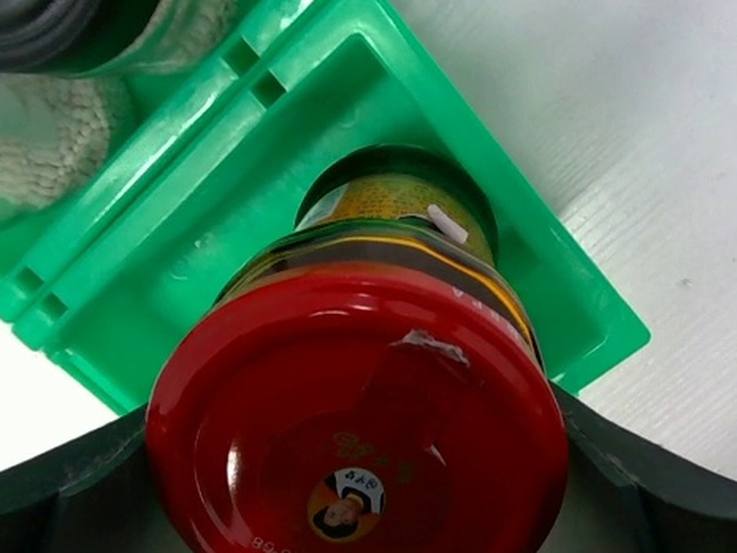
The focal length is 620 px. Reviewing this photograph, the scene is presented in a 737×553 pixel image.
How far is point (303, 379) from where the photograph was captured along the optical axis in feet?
0.293

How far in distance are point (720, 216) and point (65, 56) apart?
0.216 m

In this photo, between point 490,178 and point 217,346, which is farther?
point 490,178

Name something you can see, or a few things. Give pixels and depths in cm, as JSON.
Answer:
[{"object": "red-capped jar", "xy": [355, 444], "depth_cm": 9.1}]

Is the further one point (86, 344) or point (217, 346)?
point (86, 344)

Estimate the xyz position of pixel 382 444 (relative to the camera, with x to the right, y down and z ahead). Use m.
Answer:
(0.002, 0.025, 0.091)

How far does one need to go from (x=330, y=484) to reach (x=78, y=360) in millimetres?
158

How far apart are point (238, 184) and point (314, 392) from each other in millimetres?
161

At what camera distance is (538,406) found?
88 mm

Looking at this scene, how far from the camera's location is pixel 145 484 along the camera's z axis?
0.099 m

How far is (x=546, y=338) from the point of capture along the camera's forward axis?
0.178 meters

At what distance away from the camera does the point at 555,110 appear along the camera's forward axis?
0.221m

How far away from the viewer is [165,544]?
0.107 m

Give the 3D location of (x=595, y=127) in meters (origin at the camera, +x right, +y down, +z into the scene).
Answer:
(0.081, -0.053, 0.221)

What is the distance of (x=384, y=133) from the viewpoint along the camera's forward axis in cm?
22.6

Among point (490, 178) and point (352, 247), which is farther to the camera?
point (490, 178)

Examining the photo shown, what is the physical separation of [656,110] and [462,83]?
0.069 meters

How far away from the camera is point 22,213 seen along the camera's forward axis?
192 mm
